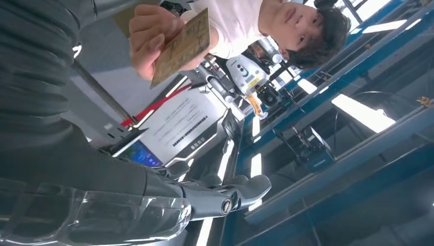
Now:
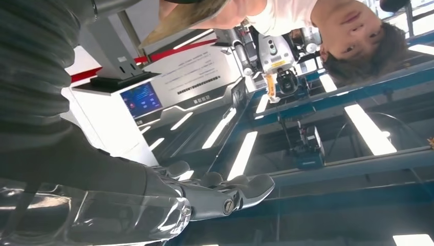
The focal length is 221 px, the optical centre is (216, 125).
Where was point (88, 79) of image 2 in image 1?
hidden
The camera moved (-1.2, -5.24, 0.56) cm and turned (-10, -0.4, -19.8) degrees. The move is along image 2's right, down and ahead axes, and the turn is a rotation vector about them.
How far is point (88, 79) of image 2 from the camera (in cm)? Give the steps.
Match in image 1: hidden, so can't triangulate
Depth by eye: about 144.7 cm
